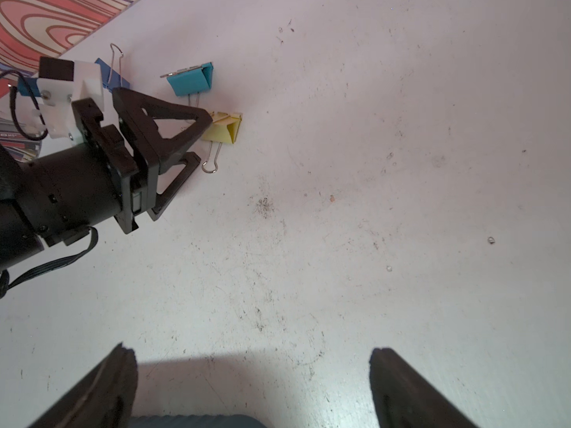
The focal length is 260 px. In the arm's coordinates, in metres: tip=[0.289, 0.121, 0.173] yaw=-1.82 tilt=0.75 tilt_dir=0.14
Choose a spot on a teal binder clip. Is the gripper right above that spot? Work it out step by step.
Teal binder clip: at (191, 80)
Spot straight below the gripper: (318, 312)
Error right in the picture ≈ -0.139 m
Error up in the picture ≈ 0.249 m
Picture right, in the arm's axes = (cos(yaw), sin(yaw)) = (cos(-1.82), sin(-1.82)) = (-0.247, -0.969)
Picture up, in the arm's axes = (-sin(yaw), cos(yaw)) = (0.969, -0.247)
Move = error right * picture right + error up * picture up = -0.139 * (-0.247, -0.969) + 0.249 * (0.969, -0.247) = (0.276, 0.073) m
Target = tip + move = (0.289, 0.121) + (0.276, 0.073) = (0.565, 0.194) m
Distance to move = sqrt(0.276^2 + 0.073^2) = 0.285 m
Lined up (within 0.02 m)? 0.285 >= 0.02, so no
